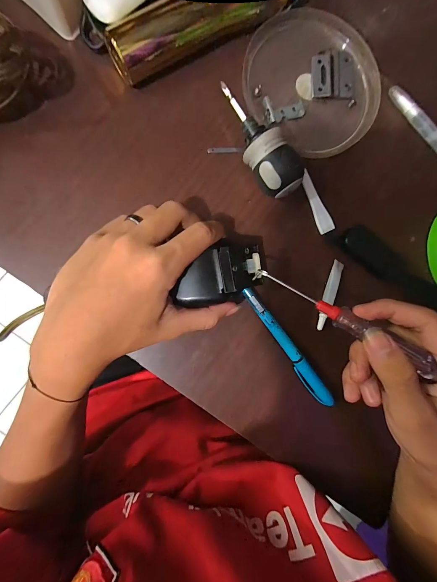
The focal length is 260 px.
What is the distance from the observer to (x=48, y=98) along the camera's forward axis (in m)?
0.219

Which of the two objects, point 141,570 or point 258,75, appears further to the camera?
point 258,75

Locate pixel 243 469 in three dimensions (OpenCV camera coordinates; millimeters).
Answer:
(24, 171, 254)

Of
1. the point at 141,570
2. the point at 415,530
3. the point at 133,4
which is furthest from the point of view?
the point at 415,530

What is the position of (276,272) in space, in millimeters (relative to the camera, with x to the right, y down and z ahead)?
(56, -18, 248)

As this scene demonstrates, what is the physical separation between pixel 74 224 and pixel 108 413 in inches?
8.26

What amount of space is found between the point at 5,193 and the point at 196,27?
209 millimetres

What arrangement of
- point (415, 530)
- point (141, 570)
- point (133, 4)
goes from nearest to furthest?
point (141, 570) < point (133, 4) < point (415, 530)

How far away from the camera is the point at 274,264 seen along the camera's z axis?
24.9 cm

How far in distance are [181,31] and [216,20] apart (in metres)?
0.033

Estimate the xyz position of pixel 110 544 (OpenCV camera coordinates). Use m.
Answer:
(-0.074, 0.174, 0.184)

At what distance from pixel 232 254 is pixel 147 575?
8.47 inches

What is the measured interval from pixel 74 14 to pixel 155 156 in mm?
120

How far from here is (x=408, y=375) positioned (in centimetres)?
15.8

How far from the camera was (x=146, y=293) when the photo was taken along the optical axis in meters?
0.161

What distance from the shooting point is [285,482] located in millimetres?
240

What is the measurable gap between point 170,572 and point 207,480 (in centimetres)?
7.8

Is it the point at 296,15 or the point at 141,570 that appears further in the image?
the point at 296,15

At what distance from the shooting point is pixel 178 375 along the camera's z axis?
23.9cm

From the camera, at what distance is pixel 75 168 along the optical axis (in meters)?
0.221

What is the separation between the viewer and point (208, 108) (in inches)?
9.32

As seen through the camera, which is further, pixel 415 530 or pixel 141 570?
pixel 415 530

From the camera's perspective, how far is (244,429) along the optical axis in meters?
0.247
